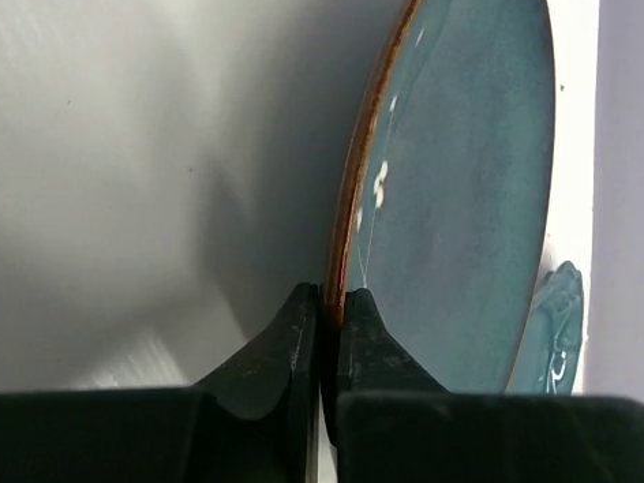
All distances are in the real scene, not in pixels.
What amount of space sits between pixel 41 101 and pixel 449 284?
6.79 inches

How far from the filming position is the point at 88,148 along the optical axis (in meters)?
0.114

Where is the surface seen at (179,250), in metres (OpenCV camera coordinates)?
(-0.036, 0.002, 0.136)

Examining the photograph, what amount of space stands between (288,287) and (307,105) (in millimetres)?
56

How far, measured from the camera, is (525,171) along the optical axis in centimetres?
25.0

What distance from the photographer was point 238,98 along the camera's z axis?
0.464ft

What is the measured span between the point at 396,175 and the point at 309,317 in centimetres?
8.0

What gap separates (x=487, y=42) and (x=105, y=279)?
0.159m

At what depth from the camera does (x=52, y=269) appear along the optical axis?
0.374ft

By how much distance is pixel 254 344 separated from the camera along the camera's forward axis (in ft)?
0.341

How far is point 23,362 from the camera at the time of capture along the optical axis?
0.371ft

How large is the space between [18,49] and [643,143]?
470 mm

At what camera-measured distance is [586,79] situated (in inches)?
14.74

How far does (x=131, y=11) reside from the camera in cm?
11.6

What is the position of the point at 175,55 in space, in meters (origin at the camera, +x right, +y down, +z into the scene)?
(-0.034, -0.043, 0.126)

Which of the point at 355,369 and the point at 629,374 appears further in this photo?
the point at 629,374

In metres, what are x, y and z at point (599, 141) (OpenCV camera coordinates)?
(0.246, -0.089, 0.456)

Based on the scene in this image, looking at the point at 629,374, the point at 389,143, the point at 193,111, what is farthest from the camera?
the point at 629,374

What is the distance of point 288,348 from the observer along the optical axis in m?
0.100

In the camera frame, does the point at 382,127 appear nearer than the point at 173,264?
No

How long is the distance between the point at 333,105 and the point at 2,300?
4.15 inches

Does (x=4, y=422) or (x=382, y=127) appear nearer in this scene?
(x=4, y=422)

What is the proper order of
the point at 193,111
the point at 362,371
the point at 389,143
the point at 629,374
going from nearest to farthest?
the point at 362,371 < the point at 193,111 < the point at 389,143 < the point at 629,374
